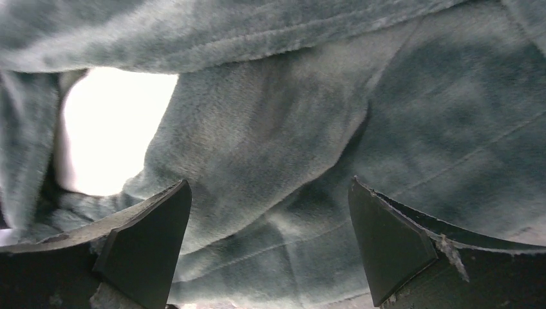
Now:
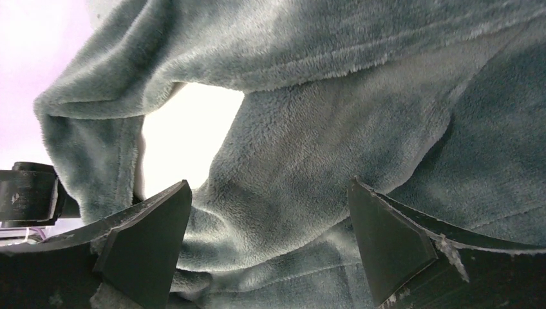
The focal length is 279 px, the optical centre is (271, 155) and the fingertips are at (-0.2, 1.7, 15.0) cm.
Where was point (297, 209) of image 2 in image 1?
[234, 194]
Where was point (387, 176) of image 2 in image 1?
[317, 158]
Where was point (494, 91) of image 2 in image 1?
[401, 79]
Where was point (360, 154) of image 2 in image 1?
[292, 139]
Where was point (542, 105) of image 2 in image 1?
[437, 91]
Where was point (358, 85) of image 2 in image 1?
[285, 72]
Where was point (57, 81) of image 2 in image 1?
out of view
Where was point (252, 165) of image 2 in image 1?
[185, 149]
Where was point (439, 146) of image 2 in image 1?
[362, 129]
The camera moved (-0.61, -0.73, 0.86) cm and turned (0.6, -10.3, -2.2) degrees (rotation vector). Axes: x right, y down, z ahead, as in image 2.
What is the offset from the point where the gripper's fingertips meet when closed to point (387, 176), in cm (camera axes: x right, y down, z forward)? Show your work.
Same point in image 1: (317, 158)
Lens distortion: small
Without the rotation = (317, 158) rotated by (-0.6, 10.3, 2.2) degrees = (370, 164)
Disparity in x = 370 − 387 = -17 px
Pixels from centre = 370 − 271 = 99 px
Depth = (focal length × move right − pixels from centre × move ahead) ÷ disparity = (279 × (-0.61) − 99 × 0.86) ÷ (-17) = (-170.19 − 85.14) ÷ (-17) = -255.33 ÷ (-17) = 15.0 cm
Right of the camera = (x − centre x) × depth ÷ focal length = (387 − 271) × 15.0 ÷ 279 = 6.2 cm
Down from the camera = (y − centre y) × depth ÷ focal length = (176 − 155) × 15.0 ÷ 279 = 1.1 cm
From the fingertips = (right, down, depth) − fingertips = (6.2, 1.1, 15.0) − (-0.2, 1.7, 15.0) = (6.4, -0.6, 0.0) cm
Between the fingers? no
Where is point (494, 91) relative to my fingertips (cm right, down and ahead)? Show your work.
Same point in image 1: (401, 79)
Lens distortion: small
Without the rotation = (401, 79) rotated by (-0.6, 10.3, 2.2) degrees = (471, 80)
Disparity in x = 471 − 494 = -23 px
Pixels from centre = 471 − 271 = 200 px
Depth = (focal length × move right − pixels from centre × move ahead) ÷ disparity = (279 × (-0.61) − 200 × 0.86) ÷ (-23) = (-170.19 − 172) ÷ (-23) = -342.19 ÷ (-23) = 14.9 cm
Right of the camera = (x − centre x) × depth ÷ focal length = (494 − 271) × 14.9 ÷ 279 = 11.9 cm
Down from the camera = (y − centre y) × depth ÷ focal length = (91 − 155) × 14.9 ÷ 279 = -3.4 cm
From the fingertips = (right, down, depth) − fingertips = (11.9, -3.4, 14.9) − (-0.2, 1.7, 15.0) = (12.1, -5.1, -0.1) cm
Between the fingers? no
